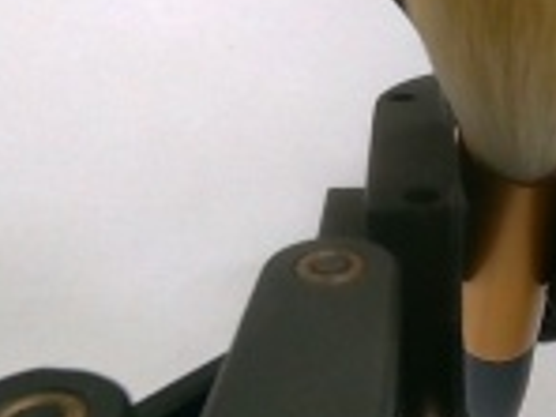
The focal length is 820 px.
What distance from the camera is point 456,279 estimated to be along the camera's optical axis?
8.7cm

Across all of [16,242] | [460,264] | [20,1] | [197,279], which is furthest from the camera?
[20,1]

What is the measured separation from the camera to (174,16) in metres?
0.41

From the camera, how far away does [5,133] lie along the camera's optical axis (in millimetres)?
302

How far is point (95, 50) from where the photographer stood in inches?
14.26

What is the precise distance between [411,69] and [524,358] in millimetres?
425

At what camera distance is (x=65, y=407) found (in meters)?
0.07

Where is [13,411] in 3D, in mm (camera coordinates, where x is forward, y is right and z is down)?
(67, -20, 16)

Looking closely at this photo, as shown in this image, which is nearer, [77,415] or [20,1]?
[77,415]

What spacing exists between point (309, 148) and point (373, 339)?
13.00 inches

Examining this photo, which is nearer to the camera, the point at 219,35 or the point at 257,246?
the point at 257,246

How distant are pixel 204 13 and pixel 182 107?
0.287 feet

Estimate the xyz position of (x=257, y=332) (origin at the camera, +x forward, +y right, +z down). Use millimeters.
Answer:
(73, -1, 11)

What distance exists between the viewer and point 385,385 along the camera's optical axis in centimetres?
6.5

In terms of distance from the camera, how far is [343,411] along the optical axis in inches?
2.45

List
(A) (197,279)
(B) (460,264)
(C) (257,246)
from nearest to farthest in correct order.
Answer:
(B) (460,264) < (A) (197,279) < (C) (257,246)

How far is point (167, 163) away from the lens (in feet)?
1.10

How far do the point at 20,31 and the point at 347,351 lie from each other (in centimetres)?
30.7

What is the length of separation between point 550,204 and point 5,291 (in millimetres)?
197

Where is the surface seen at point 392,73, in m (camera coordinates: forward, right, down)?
(0.506, 0.072, -0.084)

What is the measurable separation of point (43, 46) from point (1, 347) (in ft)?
0.48

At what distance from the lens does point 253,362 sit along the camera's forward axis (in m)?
0.07

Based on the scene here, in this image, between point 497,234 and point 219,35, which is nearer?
point 497,234
